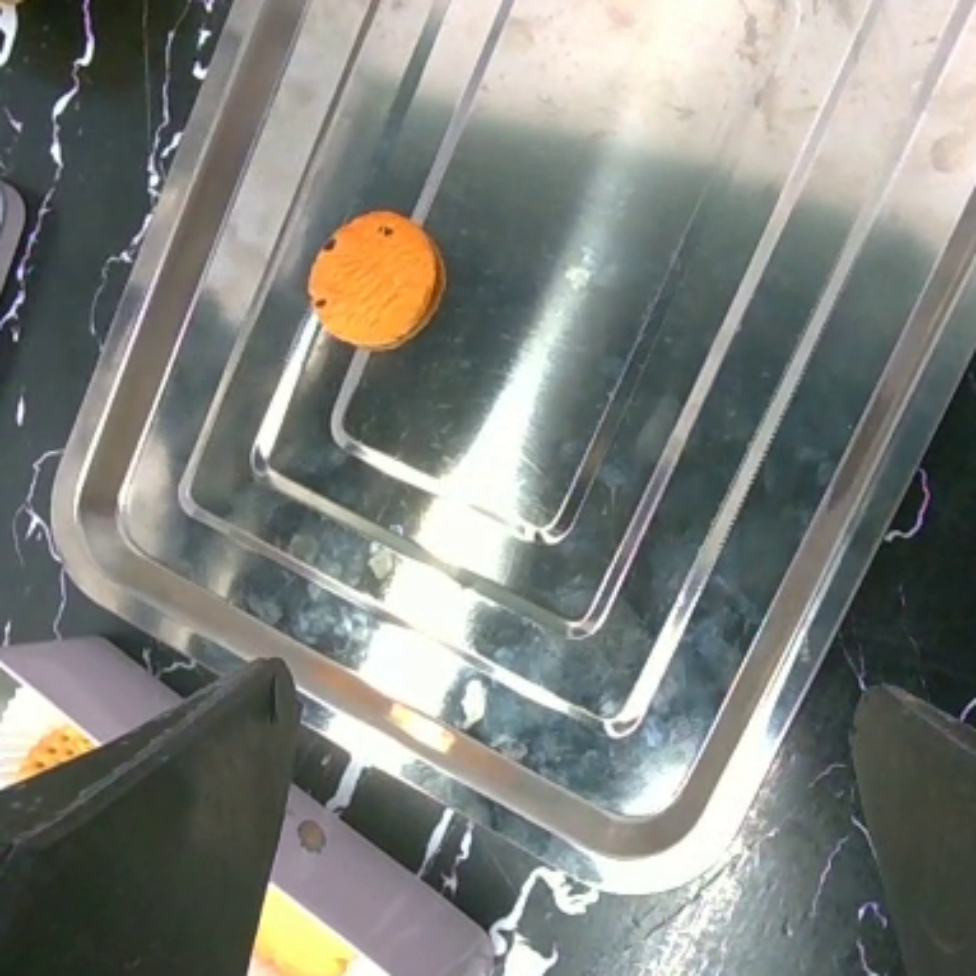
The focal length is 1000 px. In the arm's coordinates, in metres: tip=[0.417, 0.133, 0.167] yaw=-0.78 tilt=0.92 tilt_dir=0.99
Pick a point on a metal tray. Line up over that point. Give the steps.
Metal tray: pixel (551, 546)
Going straight down, the gripper lands at: (704, 650)
Offset right in the image ≈ -0.047 m
Offset up in the image ≈ 0.031 m
Image right, in the arm's axes = (cos(yaw), sin(yaw)) = (cos(-0.78), sin(-0.78)) = (0.711, -0.703)
Image up, in the arm's axes = (-sin(yaw), cos(yaw)) = (0.703, 0.711)
Move = offset right · image right + offset up · image up = -0.047 · (0.711, -0.703) + 0.031 · (0.703, 0.711) = (-0.012, 0.055) m
Goal = tip + move = (0.417, 0.133) + (-0.012, 0.055) = (0.405, 0.188) m
Distance to move = √((-0.012)² + 0.055²) = 0.056 m
Already lined up (within 0.02 m)? 0.056 ≥ 0.02, so no
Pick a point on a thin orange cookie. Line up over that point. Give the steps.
Thin orange cookie: pixel (375, 286)
Going straight down, the gripper lands at: (704, 650)
Offset right in the image ≈ -0.101 m
Offset up in the image ≈ 0.114 m
Image right, in the arm's axes = (cos(yaw), sin(yaw)) = (cos(-0.78), sin(-0.78)) = (0.711, -0.703)
Image up, in the arm's axes = (-sin(yaw), cos(yaw)) = (0.703, 0.711)
Move = offset right · image right + offset up · image up = -0.101 · (0.711, -0.703) + 0.114 · (0.703, 0.711) = (0.008, 0.152) m
Goal = tip + move = (0.417, 0.133) + (0.008, 0.152) = (0.425, 0.285) m
Distance to move = √(0.008² + 0.152²) = 0.152 m
Already lined up (within 0.02 m)? 0.152 ≥ 0.02, so no
